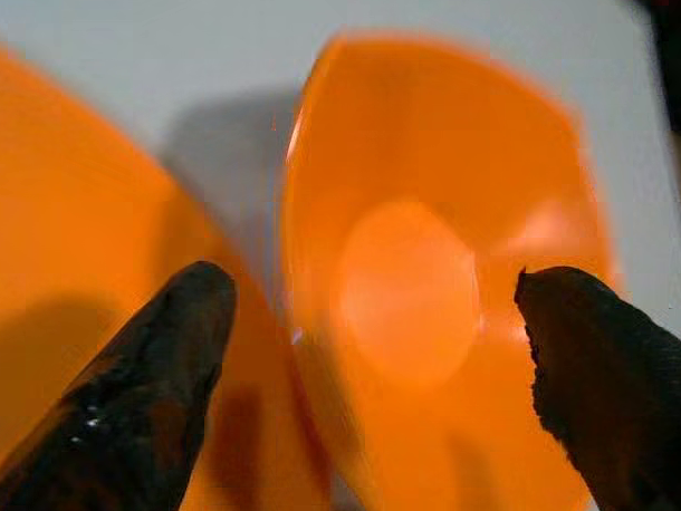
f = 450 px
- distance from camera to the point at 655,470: 0.06 m
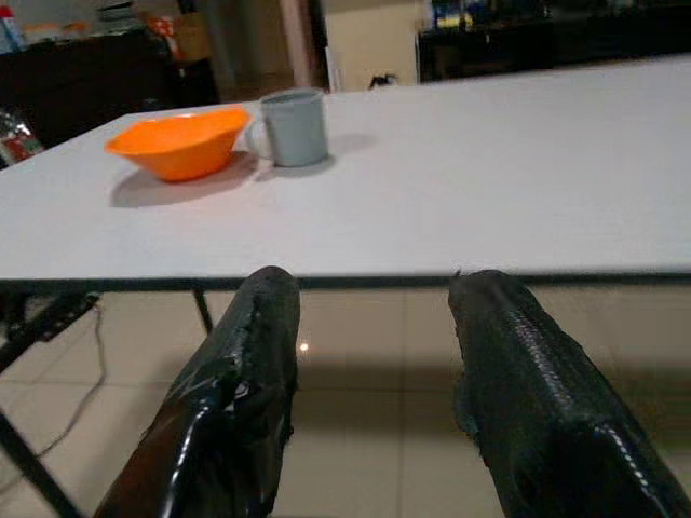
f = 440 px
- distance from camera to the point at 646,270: 0.27 m
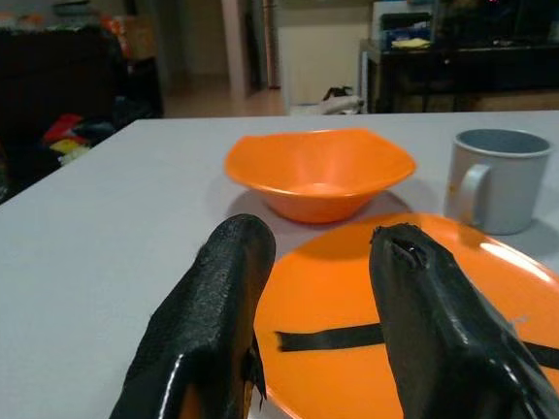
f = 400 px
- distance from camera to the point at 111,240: 0.38 m
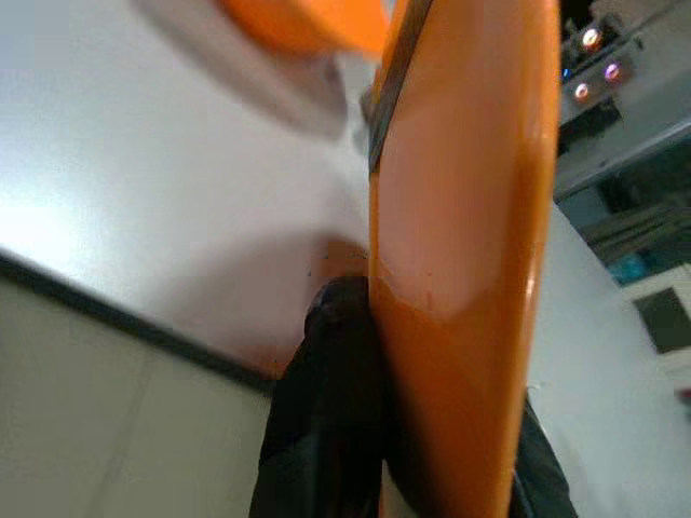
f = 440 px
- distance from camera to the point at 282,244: 0.20 m
